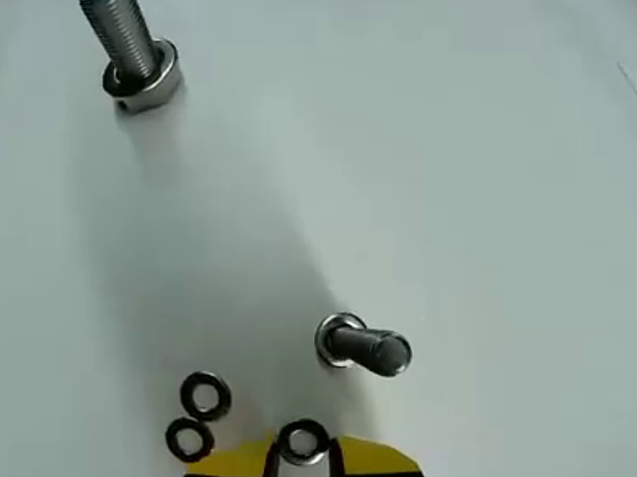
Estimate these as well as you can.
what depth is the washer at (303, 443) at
Close to 11.2 cm.
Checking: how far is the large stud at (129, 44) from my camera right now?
It's roughly 10.5 cm from the lens.
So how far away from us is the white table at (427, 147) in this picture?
It's 14.8 cm away.
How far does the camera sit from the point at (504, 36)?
It's about 18.3 cm away.
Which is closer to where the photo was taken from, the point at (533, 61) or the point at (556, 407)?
The point at (556, 407).
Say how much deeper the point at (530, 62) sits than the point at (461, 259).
Roughly 4.3 cm.
